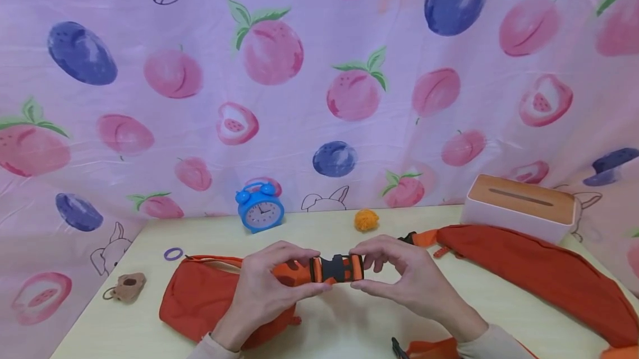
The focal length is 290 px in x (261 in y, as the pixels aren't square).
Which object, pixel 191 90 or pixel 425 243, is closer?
pixel 191 90

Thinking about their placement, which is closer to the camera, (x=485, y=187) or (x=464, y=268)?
(x=464, y=268)

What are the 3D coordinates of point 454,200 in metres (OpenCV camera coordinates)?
(0.336, 0.059, 0.741)

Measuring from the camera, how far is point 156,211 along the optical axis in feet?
2.44

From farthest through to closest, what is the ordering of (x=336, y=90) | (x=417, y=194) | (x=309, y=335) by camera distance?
1. (x=417, y=194)
2. (x=336, y=90)
3. (x=309, y=335)

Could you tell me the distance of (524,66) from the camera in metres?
0.54

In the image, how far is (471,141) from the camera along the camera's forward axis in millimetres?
634

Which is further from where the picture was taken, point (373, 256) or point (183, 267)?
point (183, 267)

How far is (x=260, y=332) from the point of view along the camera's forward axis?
0.40 meters

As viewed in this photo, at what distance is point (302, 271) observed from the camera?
43.1 centimetres

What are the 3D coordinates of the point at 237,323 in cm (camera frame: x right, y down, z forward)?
(-10.4, 20.3, 36.0)

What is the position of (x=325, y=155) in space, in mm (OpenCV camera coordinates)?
(14, -60, 650)

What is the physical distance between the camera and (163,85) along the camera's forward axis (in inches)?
19.68

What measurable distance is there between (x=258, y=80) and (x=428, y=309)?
474 mm

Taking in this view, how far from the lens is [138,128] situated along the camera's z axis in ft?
1.78

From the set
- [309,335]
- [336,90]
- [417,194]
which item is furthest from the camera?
[417,194]

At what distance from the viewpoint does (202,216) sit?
0.77m

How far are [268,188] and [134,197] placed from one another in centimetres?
32.7

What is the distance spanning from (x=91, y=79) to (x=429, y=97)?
0.59 metres

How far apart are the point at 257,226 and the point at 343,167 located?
0.857 feet

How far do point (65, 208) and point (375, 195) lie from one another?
64.4 cm

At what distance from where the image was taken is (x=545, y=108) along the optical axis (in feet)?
1.70

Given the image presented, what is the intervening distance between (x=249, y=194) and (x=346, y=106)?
304 millimetres
